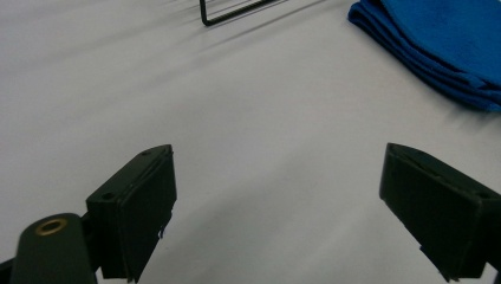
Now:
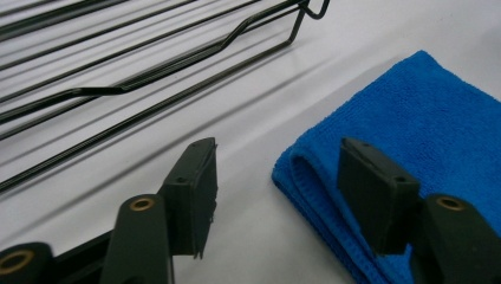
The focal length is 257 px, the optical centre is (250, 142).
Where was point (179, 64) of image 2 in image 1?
out of view
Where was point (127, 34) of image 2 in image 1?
out of view
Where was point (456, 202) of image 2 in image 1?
on the gripper
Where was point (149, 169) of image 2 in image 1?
[283, 22]
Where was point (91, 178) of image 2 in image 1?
[252, 24]
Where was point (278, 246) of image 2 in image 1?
[367, 52]
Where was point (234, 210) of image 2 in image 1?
[337, 38]
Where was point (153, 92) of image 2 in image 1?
out of view
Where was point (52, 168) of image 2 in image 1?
[229, 20]
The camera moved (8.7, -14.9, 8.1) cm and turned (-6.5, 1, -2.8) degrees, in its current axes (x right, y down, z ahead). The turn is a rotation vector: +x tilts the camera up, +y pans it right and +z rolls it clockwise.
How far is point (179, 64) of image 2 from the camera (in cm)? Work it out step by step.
Same point in image 1: out of view, so can't triangulate
Depth ≈ 17.1 cm
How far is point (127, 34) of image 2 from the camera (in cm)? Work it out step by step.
Same point in image 1: out of view, so can't triangulate
Depth ≈ 18.0 cm
